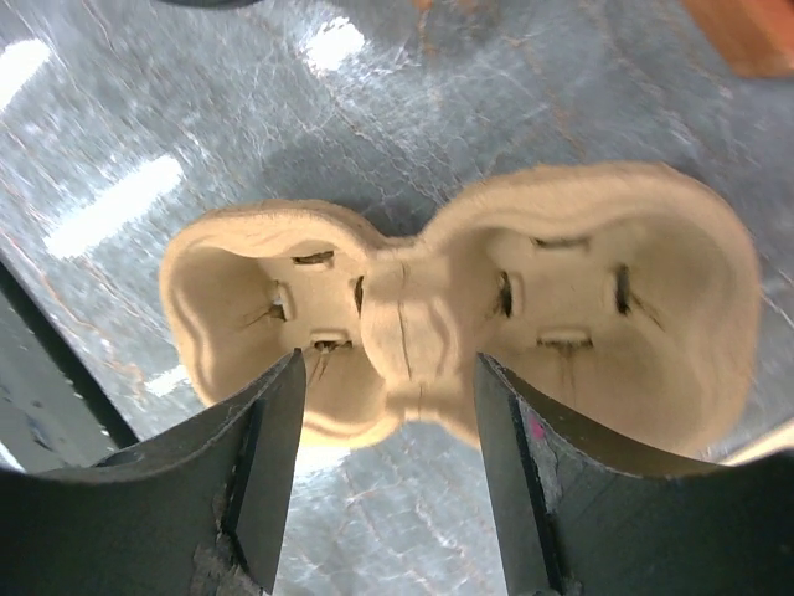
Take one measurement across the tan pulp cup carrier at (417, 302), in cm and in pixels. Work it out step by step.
Real span ≈ 21.2 cm
Opposite edges: (162, 297), (759, 310)
Span in the image = √((759 − 162)² + (310 − 297)²) = 597 px
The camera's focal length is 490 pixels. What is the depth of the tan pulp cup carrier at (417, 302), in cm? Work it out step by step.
Depth = focal length × real span / span in the image = 490 × 21.2 / 597 = 17.4 cm
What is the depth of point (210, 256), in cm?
19.8
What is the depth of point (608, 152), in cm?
18.4
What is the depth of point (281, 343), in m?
0.244
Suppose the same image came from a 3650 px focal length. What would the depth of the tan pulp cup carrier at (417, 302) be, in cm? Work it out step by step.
Depth = focal length × real span / span in the image = 3650 × 21.2 / 597 = 129.6 cm
